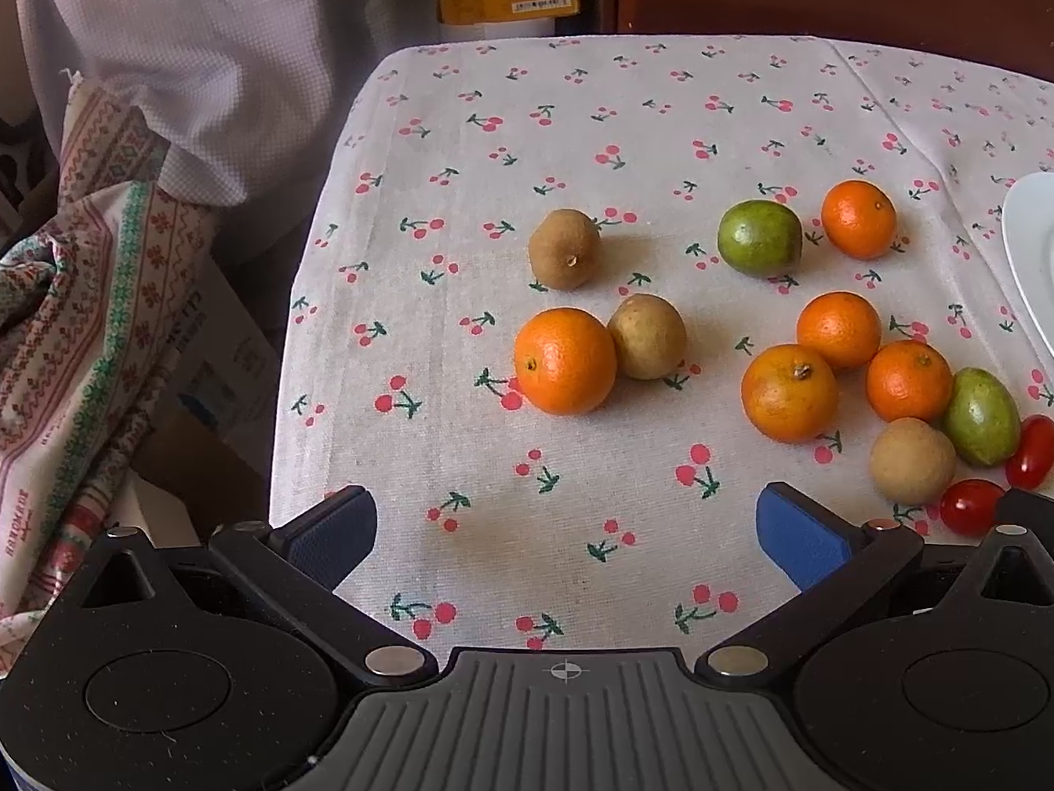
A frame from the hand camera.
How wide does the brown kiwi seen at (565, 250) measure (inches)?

About 1.0 in across.

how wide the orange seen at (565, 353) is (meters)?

Approximately 0.030 m.

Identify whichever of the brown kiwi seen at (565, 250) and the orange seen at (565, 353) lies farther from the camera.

The brown kiwi lies farther out.

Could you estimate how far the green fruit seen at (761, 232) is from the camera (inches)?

The depth is 7.8 in.

